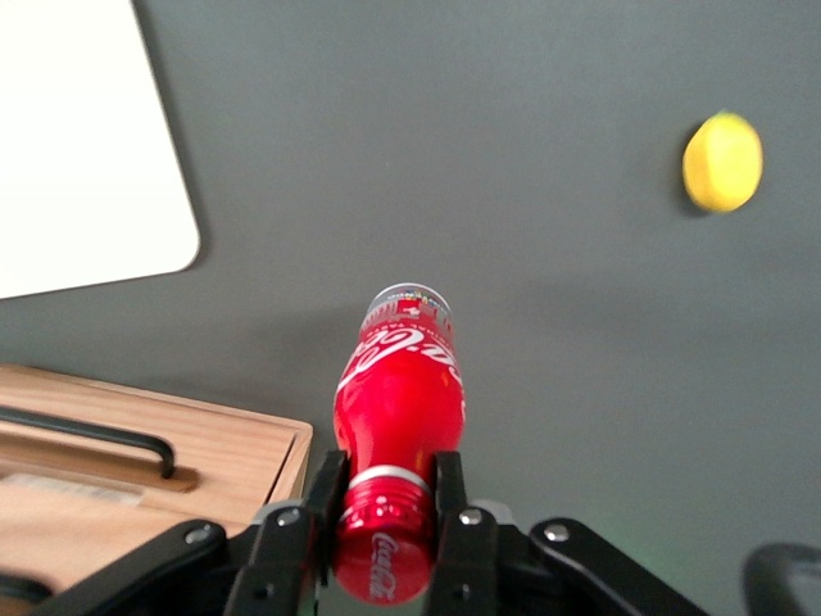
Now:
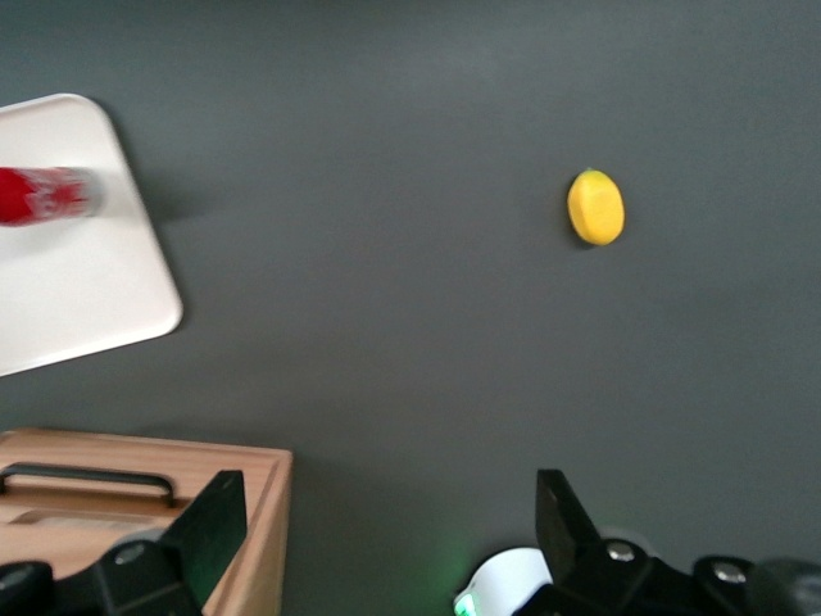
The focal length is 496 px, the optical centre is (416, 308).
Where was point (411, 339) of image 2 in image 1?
[471, 305]
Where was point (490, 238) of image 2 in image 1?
[583, 189]
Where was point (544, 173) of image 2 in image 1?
[661, 114]
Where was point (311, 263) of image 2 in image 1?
[361, 200]
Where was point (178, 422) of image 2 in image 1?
[186, 377]
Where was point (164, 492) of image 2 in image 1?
[163, 458]
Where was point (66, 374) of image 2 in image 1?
[59, 306]
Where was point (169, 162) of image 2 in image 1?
[201, 56]
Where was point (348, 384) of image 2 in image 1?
hidden
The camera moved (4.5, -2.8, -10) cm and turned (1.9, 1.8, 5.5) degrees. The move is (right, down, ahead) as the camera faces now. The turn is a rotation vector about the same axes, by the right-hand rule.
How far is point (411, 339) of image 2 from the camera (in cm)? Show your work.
Match in image 1: (471, 305)
Lens distortion: small
Without the rotation = (471, 305) rotated by (-1.9, -1.8, -5.5) degrees = (456, 317)
Shift in x = 456 - 411 = 45 px
Pixels from centre = 456 - 416 = 40 px
Depth = (focal length × move right - pixels from centre × move ahead) / shift = (496 × 4.5 - 40 × (-10)) / 45 = (2232 - (-400)) / 45 = 2632 / 45 = 58.5 cm
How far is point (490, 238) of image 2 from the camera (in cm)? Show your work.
Match in image 1: (583, 189)
Lens distortion: small
Without the rotation = (583, 189) rotated by (-1.9, -1.8, -5.5) degrees = (553, 193)
Shift in x = 553 - 490 = 63 px
Pixels from centre = 553 - 416 = 137 px
Depth = (focal length × move right - pixels from centre × move ahead) / shift = (496 × 4.5 - 137 × (-10)) / 63 = (2232 - (-1370)) / 63 = 3602 / 63 = 57.2 cm
